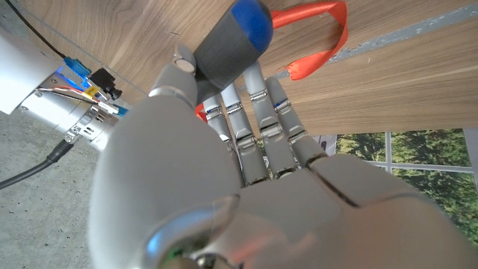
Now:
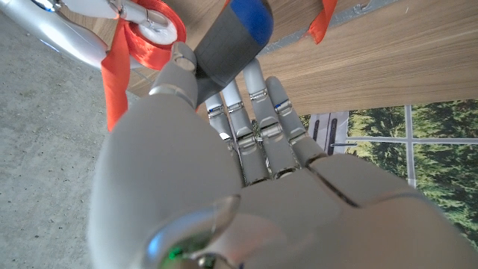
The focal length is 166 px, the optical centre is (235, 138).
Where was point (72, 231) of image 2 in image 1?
[79, 240]
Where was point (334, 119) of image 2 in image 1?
[324, 142]
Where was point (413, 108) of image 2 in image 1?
[392, 135]
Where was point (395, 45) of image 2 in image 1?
[365, 85]
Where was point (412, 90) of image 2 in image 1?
[388, 120]
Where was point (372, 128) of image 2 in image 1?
[356, 151]
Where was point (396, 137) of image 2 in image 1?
[377, 161]
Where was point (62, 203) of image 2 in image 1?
[71, 213]
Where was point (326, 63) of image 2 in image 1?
[311, 95]
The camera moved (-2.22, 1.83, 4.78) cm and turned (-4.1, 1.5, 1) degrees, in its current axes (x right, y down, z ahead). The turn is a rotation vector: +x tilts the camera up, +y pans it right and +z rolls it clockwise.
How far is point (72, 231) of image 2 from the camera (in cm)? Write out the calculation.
In image 1: (79, 240)
Lens distortion: small, but non-square pixels can throw off triangulation
Depth by eye ≈ 64.6 cm
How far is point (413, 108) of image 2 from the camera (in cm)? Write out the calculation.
In image 1: (392, 135)
Lens distortion: small
Without the rotation = (392, 135) rotated by (4.1, -1.5, -1) degrees = (384, 121)
Parallax in x = 384 - 413 = -29 px
Pixels from centre = 384 - 235 = 149 px
Depth = (focal length × move right - pixels from centre × move ahead) / parallax = (166 × (-2.22) - 149 × 4.78) / (-29) = (-368.52 - 712.22) / (-29) = -1080.74 / (-29) = 37.3 cm
